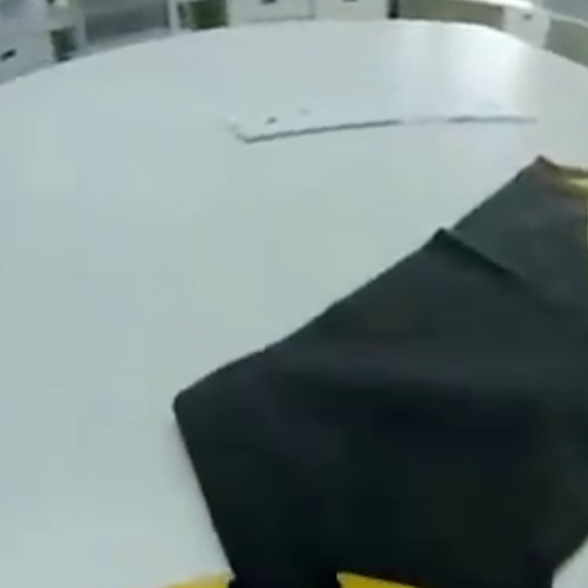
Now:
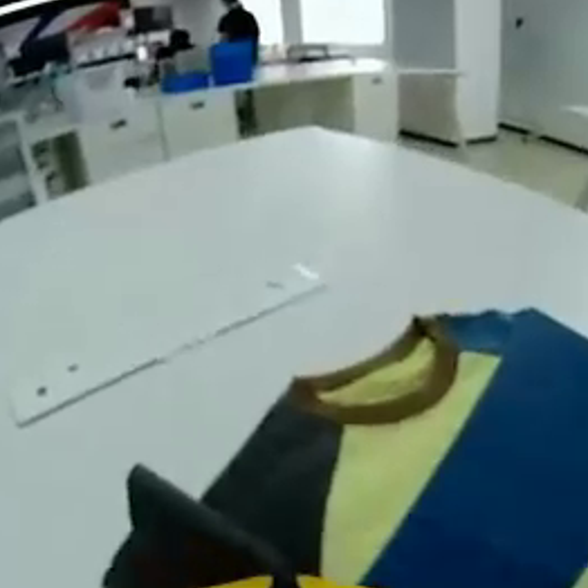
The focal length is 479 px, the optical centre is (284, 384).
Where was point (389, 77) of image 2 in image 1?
[540, 17]
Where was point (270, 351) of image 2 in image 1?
[502, 142]
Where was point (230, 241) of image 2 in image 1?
[437, 72]
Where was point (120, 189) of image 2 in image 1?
[296, 29]
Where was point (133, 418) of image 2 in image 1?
[378, 152]
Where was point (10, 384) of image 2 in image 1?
[225, 119]
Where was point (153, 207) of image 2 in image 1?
[347, 41]
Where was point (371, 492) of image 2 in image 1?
out of view
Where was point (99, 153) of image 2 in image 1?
[245, 24]
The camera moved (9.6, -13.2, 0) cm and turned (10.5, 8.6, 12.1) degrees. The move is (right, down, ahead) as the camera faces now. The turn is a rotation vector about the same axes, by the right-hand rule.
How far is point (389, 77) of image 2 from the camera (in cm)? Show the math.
Same point in image 1: (540, 17)
Lens distortion: too large to triangulate
Depth ~ 258.2 cm
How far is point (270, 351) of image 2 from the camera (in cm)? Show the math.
Same point in image 1: (502, 142)
Lens distortion: too large to triangulate
Depth ~ 37.2 cm
